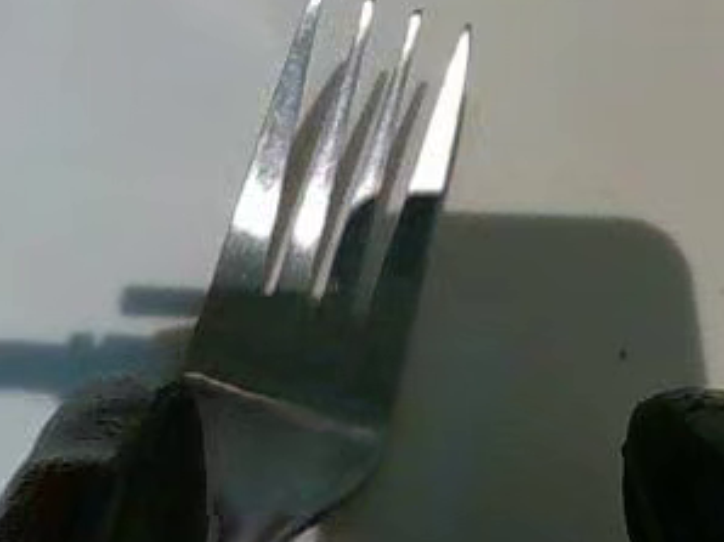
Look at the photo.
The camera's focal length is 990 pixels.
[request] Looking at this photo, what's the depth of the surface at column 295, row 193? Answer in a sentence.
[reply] The camera's distance to the surface at column 295, row 193 comes out to 136 millimeters.
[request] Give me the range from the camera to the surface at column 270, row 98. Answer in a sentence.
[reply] Judging by eye, the surface at column 270, row 98 is 145 millimeters from the camera.
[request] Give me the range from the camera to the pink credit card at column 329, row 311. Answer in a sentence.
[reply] I don't see a pink credit card.
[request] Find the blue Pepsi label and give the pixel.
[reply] I don't see the blue Pepsi label anywhere in the frame.
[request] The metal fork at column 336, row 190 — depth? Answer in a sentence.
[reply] The image puts the metal fork at column 336, row 190 at a depth of 137 millimeters.
